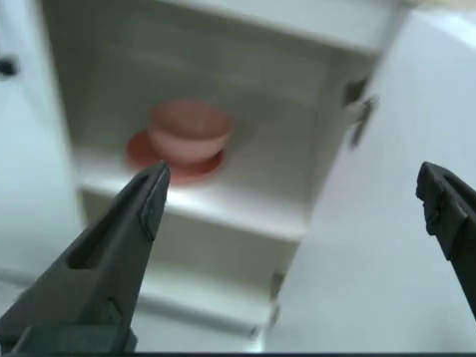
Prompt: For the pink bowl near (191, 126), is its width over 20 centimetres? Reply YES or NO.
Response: NO

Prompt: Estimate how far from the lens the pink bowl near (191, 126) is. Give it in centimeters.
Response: 59.2 centimetres from the camera.

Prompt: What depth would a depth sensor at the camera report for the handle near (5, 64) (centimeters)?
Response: About 36.6 centimetres.

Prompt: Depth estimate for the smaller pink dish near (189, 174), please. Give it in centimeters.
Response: Roughly 52.5 centimetres from the viewpoint.

